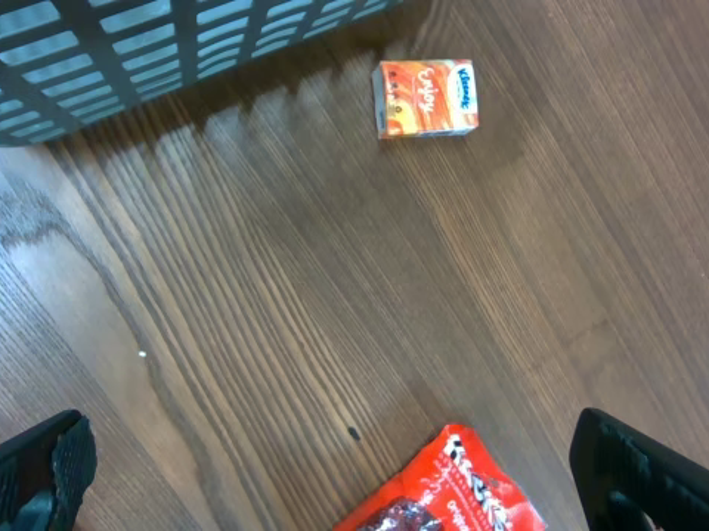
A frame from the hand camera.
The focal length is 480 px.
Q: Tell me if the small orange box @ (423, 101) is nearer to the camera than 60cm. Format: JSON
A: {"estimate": true}
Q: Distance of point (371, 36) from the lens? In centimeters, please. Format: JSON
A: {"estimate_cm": 36.7}
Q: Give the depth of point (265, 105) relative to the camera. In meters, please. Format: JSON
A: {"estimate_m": 0.346}
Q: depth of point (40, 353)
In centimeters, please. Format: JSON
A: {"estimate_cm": 31.0}
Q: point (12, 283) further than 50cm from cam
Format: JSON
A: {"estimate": false}
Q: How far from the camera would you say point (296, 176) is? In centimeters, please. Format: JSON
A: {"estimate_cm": 35.3}
